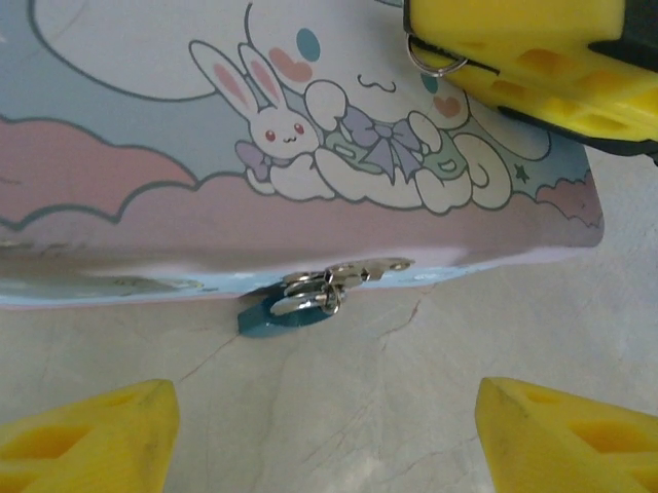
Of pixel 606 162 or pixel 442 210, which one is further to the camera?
pixel 606 162

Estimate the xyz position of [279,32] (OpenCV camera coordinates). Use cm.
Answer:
(-0.9, -4.3, 8.0)

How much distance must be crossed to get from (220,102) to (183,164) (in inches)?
0.56

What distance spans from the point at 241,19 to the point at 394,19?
42 millimetres

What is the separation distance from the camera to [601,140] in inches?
4.04

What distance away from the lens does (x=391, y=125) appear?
0.089 m

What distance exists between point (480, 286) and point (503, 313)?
0.019m

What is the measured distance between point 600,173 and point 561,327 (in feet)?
0.457

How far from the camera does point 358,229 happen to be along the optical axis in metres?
0.078

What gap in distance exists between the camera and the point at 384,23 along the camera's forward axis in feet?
0.316

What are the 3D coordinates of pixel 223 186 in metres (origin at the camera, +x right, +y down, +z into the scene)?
(-0.016, -0.010, 0.067)

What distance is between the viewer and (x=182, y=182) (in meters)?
0.063

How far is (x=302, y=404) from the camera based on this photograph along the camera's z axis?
0.461 feet

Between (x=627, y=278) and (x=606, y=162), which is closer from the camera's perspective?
(x=627, y=278)

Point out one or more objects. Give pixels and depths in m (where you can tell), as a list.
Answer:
- padlock (272,317): 0.118 m
- cartoon-printed tin (308,134): 0.078 m
- small silver ring (437,63)

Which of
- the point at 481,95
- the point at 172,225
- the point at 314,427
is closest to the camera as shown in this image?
the point at 172,225

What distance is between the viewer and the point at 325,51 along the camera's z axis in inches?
3.35

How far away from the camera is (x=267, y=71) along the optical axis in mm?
77
